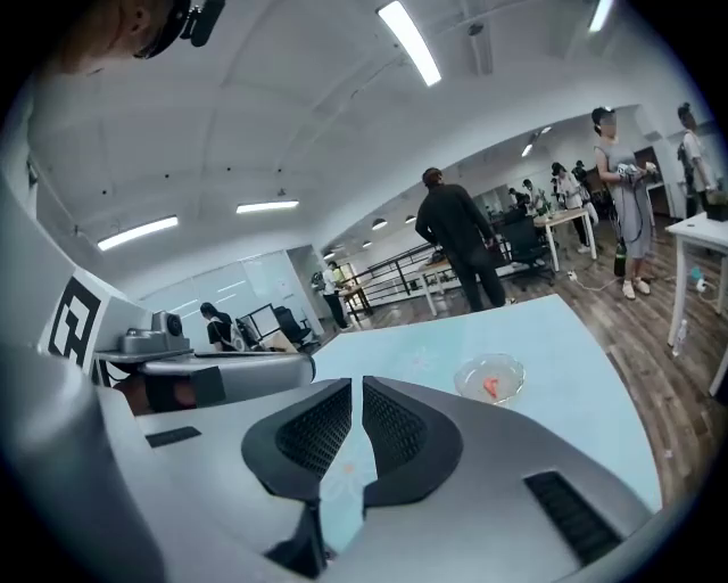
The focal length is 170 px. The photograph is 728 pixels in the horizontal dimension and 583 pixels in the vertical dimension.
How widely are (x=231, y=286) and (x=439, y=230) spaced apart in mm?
3613

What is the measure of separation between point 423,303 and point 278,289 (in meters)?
3.022

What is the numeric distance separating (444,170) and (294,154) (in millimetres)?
2738

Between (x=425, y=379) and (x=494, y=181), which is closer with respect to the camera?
(x=425, y=379)

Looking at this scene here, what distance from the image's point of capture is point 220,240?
9.189 ft

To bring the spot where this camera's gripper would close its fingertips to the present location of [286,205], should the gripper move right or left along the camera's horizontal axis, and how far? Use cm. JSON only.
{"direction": "left", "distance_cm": 139.5}

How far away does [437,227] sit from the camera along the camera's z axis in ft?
5.307

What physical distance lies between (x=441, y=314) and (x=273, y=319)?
2.576 meters

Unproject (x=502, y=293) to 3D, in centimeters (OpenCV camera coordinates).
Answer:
(151.7, 1.2, 156.5)

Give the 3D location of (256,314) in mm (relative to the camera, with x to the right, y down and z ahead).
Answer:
(-1657, 358, 2451)

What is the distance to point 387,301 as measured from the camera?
4282 millimetres

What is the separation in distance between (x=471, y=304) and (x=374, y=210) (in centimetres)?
267.6

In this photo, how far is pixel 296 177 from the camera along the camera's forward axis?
125.04 inches

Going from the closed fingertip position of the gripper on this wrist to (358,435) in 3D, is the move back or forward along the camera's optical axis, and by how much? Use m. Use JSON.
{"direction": "forward", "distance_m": 0.242}

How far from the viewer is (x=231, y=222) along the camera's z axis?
2969mm

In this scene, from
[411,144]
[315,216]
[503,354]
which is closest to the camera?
[503,354]

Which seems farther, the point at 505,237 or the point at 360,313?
the point at 360,313

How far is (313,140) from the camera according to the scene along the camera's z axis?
2465mm

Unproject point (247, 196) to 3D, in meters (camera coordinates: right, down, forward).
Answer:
(-2.340, -1.955, 2.875)

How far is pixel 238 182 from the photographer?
247.3 centimetres

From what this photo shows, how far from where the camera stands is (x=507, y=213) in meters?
2.028

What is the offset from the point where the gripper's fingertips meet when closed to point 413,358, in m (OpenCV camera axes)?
(0.186, 0.177, 0.458)

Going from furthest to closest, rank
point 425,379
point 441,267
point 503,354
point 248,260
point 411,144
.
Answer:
1. point 248,260
2. point 411,144
3. point 441,267
4. point 425,379
5. point 503,354

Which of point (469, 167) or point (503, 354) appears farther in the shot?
point (469, 167)

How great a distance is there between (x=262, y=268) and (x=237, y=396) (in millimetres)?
3943

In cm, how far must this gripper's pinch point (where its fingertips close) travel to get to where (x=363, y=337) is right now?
85.8

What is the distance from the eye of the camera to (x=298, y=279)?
12.930 feet
